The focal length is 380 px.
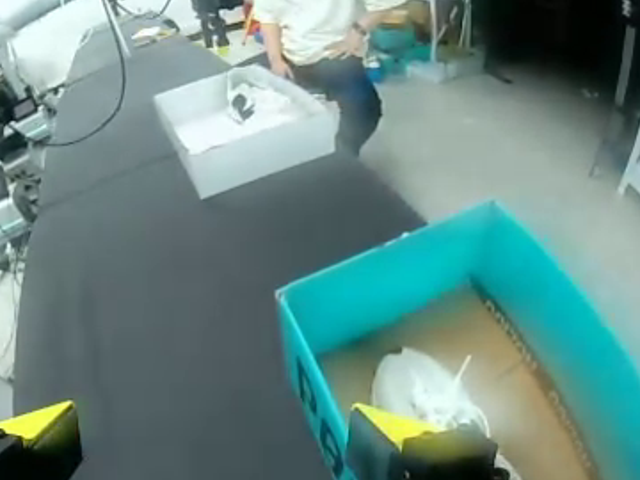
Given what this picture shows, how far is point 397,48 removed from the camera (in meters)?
3.002

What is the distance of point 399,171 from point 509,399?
1.753 m

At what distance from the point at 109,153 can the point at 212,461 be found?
813mm

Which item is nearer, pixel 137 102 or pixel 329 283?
pixel 329 283

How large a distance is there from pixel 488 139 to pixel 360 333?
90.05 inches

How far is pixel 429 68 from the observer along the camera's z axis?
2.965 m

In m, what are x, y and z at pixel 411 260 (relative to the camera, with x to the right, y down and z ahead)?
(0.100, 0.020, 0.400)

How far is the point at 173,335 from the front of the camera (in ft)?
1.538

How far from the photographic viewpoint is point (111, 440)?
1.168ft

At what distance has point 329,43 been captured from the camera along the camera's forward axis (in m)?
1.432

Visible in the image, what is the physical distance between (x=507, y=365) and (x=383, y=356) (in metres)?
0.170

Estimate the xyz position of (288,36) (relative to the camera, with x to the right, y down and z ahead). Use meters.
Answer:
(-0.082, -0.873, 1.449)

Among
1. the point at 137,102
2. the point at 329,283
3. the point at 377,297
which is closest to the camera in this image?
the point at 329,283

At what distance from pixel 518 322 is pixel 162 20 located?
3058 mm

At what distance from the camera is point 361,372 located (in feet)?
1.379

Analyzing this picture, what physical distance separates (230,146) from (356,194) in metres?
0.236

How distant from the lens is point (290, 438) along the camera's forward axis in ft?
1.224

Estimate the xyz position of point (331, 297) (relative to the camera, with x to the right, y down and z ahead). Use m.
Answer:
(0.012, 0.056, 0.369)

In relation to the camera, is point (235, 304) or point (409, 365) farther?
point (235, 304)

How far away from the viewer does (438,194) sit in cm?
189.1

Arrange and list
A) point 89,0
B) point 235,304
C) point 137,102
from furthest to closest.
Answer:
point 89,0 > point 137,102 > point 235,304

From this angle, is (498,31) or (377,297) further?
(498,31)

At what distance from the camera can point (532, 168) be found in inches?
81.62
